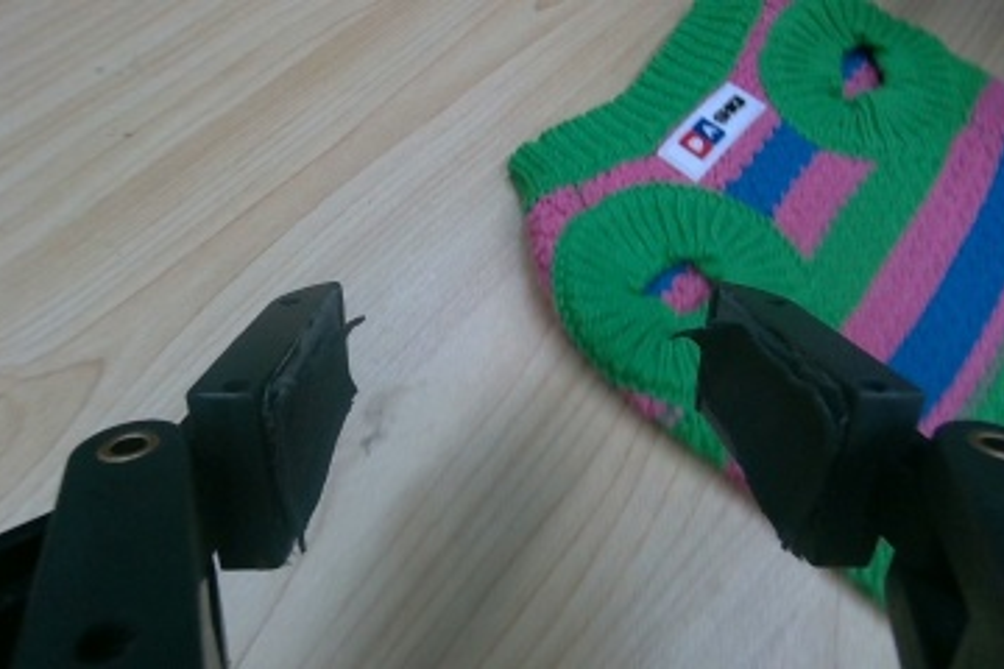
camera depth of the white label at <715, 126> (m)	0.18
